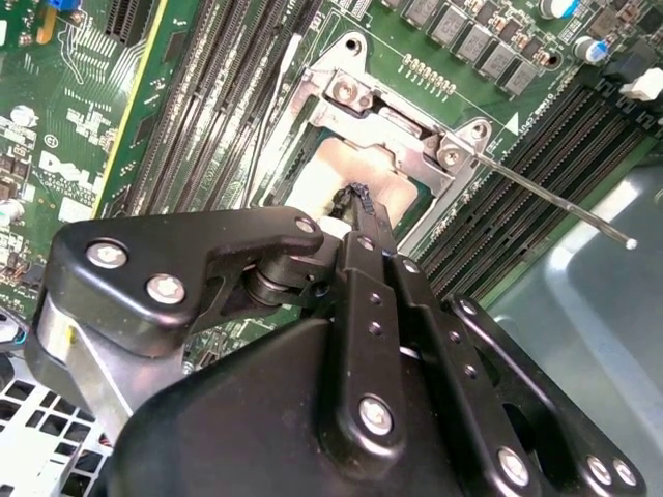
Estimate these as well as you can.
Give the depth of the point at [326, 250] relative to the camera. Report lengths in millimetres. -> about 123 millimetres
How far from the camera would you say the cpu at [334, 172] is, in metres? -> about 0.156 metres
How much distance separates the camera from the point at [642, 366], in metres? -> about 0.131 metres
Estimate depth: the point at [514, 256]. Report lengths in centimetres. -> about 18.2 centimetres
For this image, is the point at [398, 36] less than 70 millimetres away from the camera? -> no
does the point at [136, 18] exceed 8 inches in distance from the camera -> no
